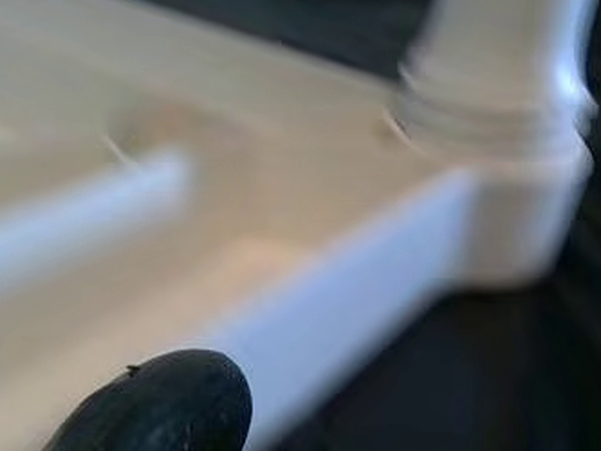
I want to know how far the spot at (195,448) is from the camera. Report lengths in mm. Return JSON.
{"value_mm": 80}

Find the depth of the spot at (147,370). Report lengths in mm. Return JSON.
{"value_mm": 94}

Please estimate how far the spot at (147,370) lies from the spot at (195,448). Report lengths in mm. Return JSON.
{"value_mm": 17}

